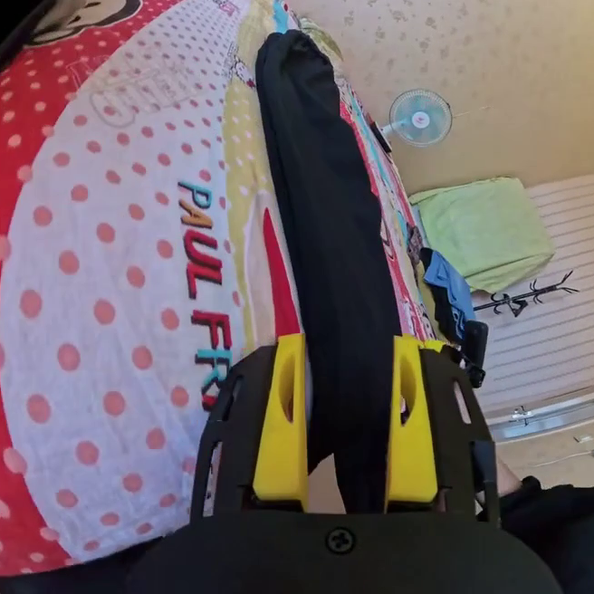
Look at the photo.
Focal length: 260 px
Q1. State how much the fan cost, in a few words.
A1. Can't tell from the photo.

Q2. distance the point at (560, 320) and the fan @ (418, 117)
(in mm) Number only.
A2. 2022

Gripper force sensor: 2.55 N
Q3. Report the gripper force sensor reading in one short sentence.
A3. The gripper force sensor reads 2.55 N.

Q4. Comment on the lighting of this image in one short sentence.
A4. The scene is lit well enough to see the objects clearly.

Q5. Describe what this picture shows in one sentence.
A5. A black and yellow gripper is positioned around a long piece of black fabric lying on colorful, polka-dotted bedding, with a fan, a green cloth and a coat rack in the background of the room.

